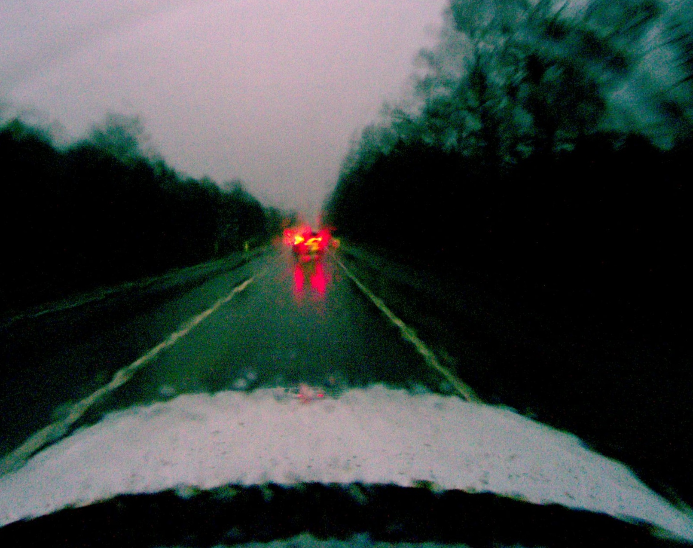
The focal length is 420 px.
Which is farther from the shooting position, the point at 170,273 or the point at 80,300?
the point at 170,273

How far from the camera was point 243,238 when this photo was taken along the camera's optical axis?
3824 cm

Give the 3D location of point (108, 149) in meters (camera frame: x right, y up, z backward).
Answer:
(-17.91, 9.18, -29.01)

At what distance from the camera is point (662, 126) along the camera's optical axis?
1149cm

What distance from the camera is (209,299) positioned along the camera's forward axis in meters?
8.64

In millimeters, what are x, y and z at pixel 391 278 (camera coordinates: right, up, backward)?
(1386, -103, -13652)

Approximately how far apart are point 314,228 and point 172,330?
55.4 feet

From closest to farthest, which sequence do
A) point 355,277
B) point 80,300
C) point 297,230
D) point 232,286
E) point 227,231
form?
point 80,300 → point 232,286 → point 355,277 → point 297,230 → point 227,231

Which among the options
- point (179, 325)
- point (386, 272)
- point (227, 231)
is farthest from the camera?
point (227, 231)

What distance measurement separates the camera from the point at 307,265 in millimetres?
22851

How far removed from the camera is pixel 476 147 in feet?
67.3

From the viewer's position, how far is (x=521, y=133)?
1827 centimetres

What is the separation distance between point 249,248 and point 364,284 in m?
28.2

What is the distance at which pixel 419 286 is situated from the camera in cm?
1085

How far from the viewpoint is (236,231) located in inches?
1577

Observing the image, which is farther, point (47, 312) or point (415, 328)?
point (47, 312)

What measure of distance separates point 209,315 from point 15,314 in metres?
4.18

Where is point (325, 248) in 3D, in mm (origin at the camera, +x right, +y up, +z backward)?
(-1190, 1411, -22909)

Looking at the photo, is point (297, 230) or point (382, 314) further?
point (297, 230)

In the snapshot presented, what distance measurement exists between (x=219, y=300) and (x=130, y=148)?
1058 inches

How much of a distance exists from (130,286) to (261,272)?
5.29 metres

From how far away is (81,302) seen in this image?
935 cm

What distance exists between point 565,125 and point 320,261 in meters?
12.8
